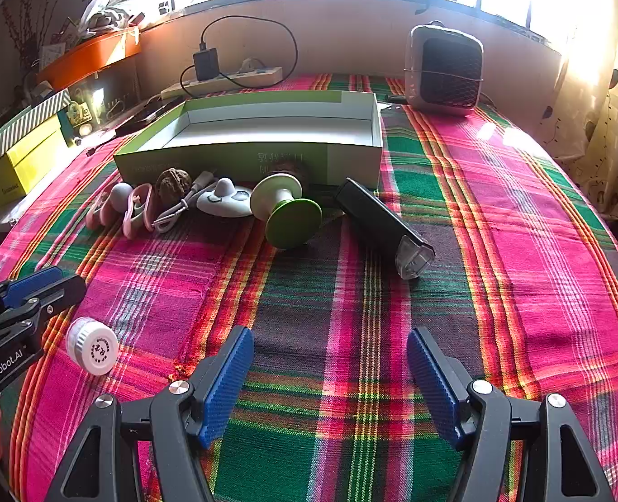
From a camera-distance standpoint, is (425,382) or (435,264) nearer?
(425,382)

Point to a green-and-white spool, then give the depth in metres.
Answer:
(285, 215), 0.143 metres

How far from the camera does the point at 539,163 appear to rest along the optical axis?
0.252 metres

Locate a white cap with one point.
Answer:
(92, 351)

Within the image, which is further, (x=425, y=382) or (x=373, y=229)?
(x=373, y=229)

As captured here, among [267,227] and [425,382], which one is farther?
[267,227]

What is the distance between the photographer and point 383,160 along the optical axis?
231 millimetres

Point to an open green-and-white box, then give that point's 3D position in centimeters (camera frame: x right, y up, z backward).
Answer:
(249,157), at (-4.5, 6.9, -19.4)

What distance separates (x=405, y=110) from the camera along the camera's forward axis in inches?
13.35

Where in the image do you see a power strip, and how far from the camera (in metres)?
(221, 82), 0.449 metres

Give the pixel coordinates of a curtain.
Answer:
[615, 130]

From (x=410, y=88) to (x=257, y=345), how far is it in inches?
14.64

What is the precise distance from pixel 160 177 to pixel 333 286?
0.470 feet

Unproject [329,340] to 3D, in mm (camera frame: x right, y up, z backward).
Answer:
(9, -41, -122)

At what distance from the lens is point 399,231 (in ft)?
0.431

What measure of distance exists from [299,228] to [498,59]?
65.5 cm

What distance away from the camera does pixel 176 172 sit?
0.587ft

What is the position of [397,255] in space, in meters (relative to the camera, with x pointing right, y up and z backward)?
(0.043, -0.002, -0.130)

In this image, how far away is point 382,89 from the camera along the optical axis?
424 mm

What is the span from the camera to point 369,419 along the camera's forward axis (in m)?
0.095

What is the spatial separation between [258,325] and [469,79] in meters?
0.397

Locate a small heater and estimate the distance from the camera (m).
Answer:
(443,71), 0.283 m

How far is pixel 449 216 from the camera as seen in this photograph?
178 millimetres
